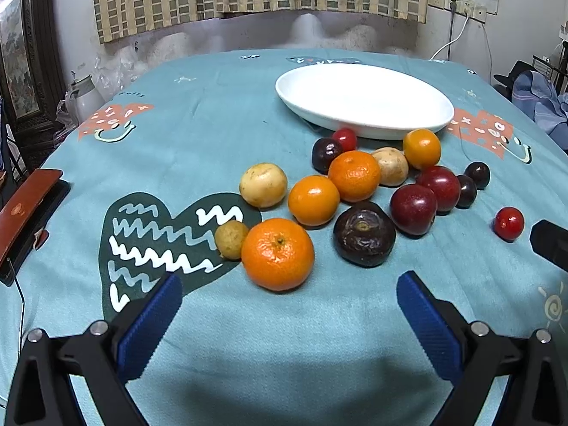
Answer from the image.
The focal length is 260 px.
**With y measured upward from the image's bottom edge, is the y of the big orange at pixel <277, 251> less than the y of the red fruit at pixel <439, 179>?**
yes

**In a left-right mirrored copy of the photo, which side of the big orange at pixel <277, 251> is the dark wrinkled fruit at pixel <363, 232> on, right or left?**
left

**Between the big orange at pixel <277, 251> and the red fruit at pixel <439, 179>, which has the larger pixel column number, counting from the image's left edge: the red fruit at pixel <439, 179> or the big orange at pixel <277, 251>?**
the red fruit

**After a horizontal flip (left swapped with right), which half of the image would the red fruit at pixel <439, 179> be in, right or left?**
left

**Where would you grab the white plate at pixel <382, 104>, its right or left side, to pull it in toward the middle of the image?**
left

